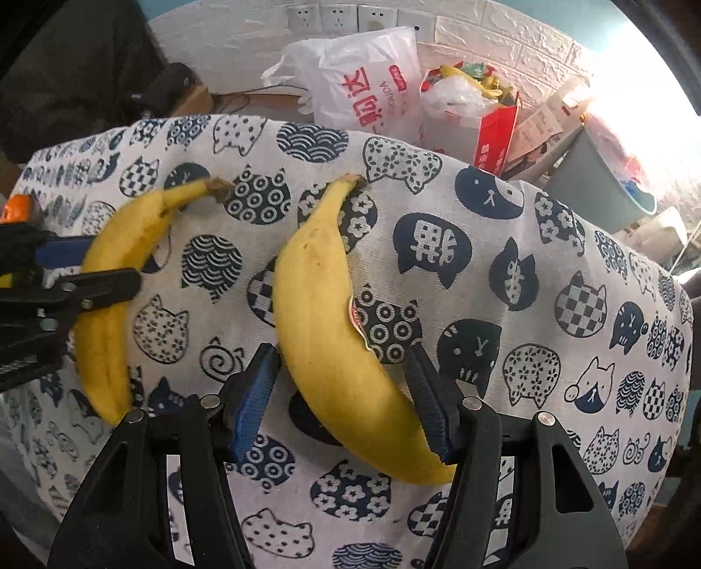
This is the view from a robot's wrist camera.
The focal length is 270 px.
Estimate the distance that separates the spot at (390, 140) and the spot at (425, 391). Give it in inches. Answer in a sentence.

As the crow flies, the spot at (390, 140) to the spot at (425, 391) is 4.9 inches.

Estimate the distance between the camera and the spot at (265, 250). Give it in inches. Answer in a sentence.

The distance from the camera to the spot at (265, 250) comes out to 5.3 inches.

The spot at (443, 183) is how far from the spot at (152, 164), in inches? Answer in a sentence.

The 3D distance between the spot at (152, 164) and the spot at (443, 183) comes to 7.7 inches.

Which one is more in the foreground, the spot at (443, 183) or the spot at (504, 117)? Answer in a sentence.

Between the spot at (443, 183) and the spot at (504, 117), the one that comes first in depth is the spot at (443, 183).

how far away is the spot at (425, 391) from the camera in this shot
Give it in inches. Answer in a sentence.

In camera coordinates, the spot at (425, 391) has a depth of 3.4 inches.

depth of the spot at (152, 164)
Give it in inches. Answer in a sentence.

The range from the camera to the spot at (152, 164) is 5.9 inches.

